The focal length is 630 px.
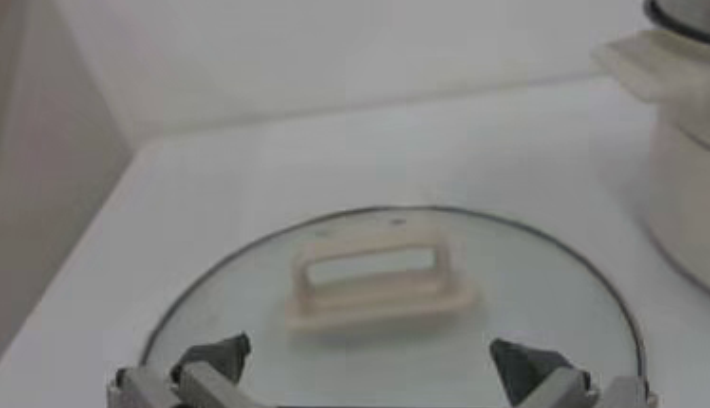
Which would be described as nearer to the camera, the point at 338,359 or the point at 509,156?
the point at 338,359

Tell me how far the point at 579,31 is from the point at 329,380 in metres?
0.481

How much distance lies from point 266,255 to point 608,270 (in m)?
0.227

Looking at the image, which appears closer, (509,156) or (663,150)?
(663,150)

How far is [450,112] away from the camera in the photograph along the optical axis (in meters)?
0.632

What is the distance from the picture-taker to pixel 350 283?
1.150 ft

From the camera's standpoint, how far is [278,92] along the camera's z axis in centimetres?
67.4

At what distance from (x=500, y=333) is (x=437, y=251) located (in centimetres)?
6.4

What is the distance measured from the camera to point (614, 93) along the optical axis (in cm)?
61.5

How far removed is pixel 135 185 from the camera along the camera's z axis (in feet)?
1.915

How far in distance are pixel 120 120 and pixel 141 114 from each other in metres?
0.026

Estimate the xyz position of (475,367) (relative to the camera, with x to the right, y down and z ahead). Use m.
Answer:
(0.064, 0.087, 0.335)

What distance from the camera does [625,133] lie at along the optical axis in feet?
1.770

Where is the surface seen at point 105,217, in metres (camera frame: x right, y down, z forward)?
(-0.215, 0.011, 0.534)

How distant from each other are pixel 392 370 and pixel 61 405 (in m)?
0.186

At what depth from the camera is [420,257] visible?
1.142ft

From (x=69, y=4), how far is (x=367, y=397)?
1.700 ft

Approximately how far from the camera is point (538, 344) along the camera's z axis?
342 millimetres

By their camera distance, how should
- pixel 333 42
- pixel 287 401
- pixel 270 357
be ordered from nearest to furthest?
pixel 287 401 < pixel 270 357 < pixel 333 42

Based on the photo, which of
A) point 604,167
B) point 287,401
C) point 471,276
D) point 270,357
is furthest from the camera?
point 604,167

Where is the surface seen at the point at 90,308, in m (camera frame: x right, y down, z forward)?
(-0.181, 0.071, 0.423)

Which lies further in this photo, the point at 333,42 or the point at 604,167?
the point at 333,42

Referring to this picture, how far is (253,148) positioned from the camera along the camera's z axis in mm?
619
